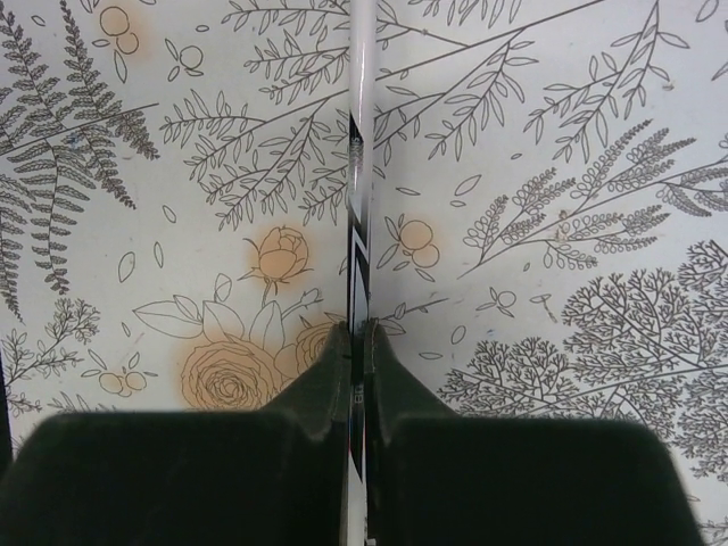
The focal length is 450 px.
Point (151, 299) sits 157 mm from the camera.
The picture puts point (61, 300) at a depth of 160 mm.
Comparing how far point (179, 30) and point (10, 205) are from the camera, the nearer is point (179, 30).
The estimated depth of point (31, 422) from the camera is 180 mm.
